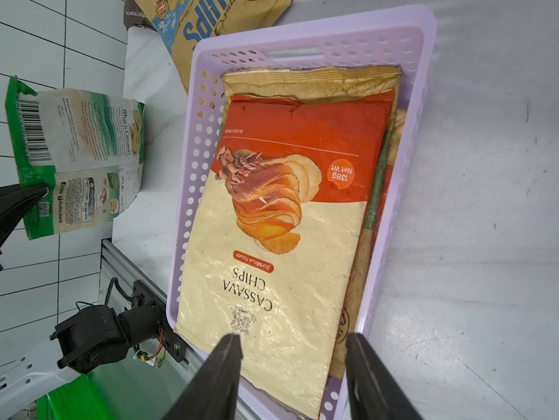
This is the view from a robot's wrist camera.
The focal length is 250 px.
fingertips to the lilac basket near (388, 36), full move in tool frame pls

right by 0.068 m, up by 0.111 m, forward by 0.147 m

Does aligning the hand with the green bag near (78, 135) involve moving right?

nope

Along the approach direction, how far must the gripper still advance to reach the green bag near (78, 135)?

approximately 0.301 m

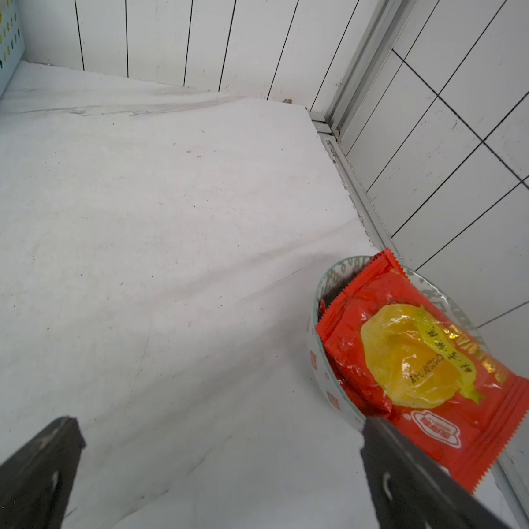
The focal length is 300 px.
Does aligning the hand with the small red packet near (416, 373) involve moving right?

yep

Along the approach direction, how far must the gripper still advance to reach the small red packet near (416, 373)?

approximately 0.067 m

